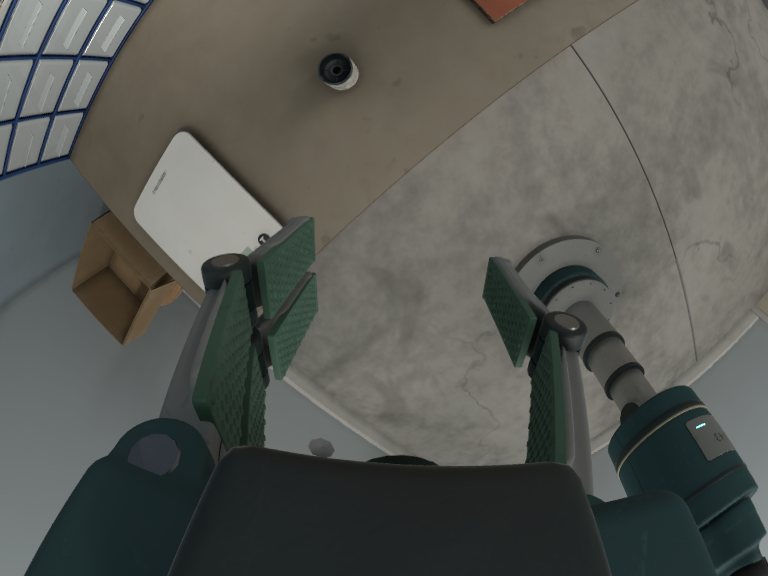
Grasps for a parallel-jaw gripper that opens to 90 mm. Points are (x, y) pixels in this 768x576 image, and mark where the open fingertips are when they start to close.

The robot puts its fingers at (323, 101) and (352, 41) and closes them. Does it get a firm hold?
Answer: Yes

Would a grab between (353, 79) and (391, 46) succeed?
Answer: No

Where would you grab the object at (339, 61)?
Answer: [[322, 90], [358, 54]]

